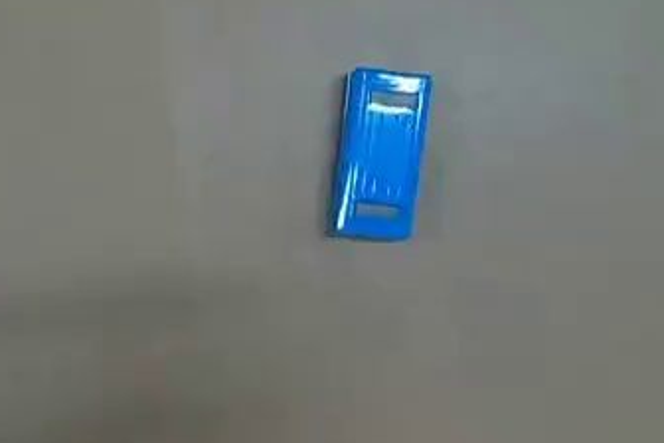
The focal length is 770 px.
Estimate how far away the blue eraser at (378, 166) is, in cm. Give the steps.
Real size ≈ 10.7 cm
Endpoints: (369, 237), (390, 73)
Size in the image = √((390 − 369)² + (237 − 73)²) = 165 px
Distance from the camera = focal length × real size ÷ size in the image = 770 × 10.7 ÷ 165 = 49.9 cm
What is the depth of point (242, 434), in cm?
57.4
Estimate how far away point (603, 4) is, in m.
0.511
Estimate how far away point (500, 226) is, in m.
0.542
